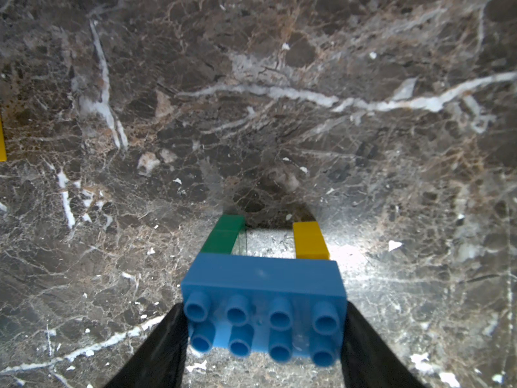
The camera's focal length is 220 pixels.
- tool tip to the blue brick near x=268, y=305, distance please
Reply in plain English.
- The gap from the gripper tips to the blue brick near x=268, y=305 is around 0.017 m.
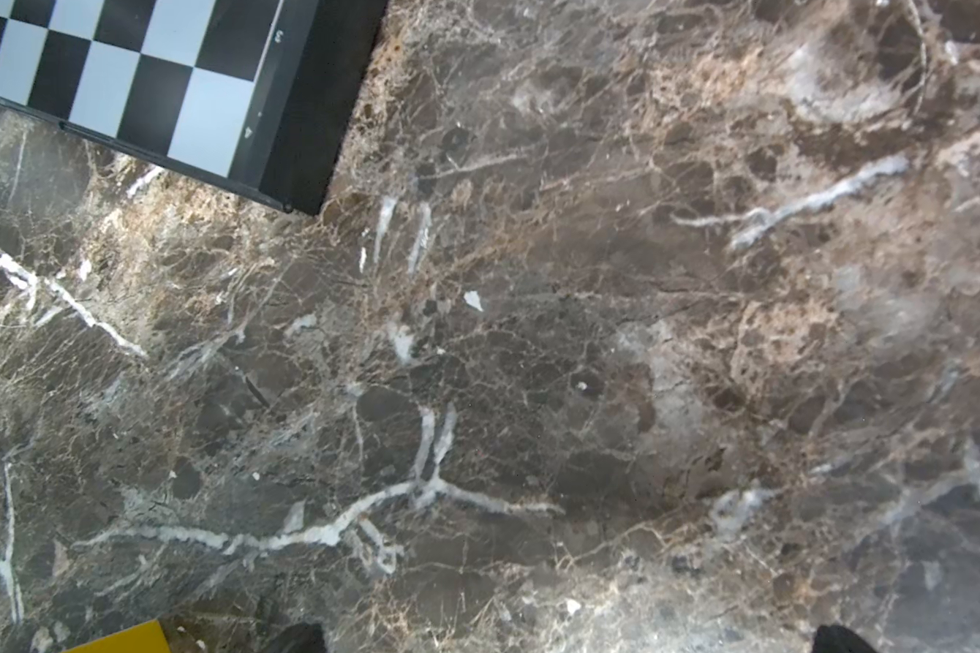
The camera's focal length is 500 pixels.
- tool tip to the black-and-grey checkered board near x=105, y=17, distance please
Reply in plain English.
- The gap from the gripper tips to the black-and-grey checkered board near x=105, y=17 is around 0.278 m.
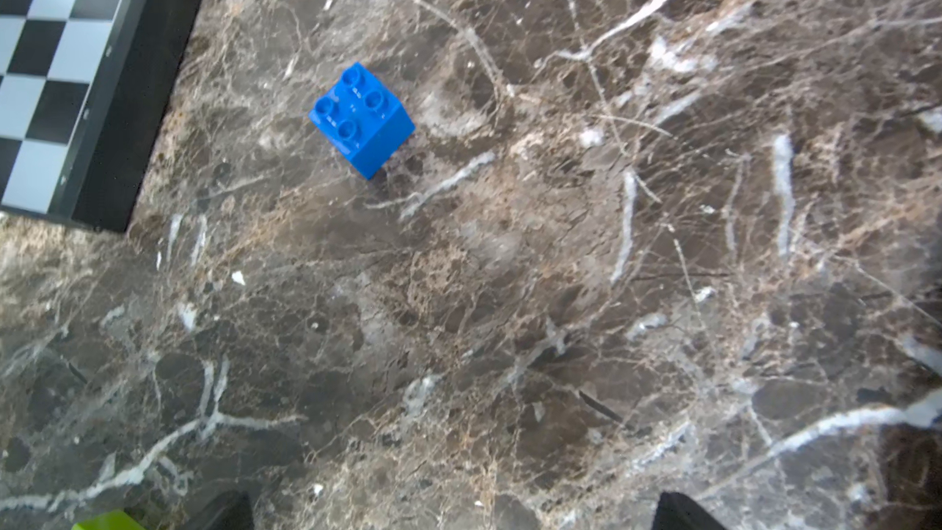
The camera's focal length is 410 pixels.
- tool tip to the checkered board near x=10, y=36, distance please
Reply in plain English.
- The gap from the gripper tips to the checkered board near x=10, y=36 is around 0.323 m.
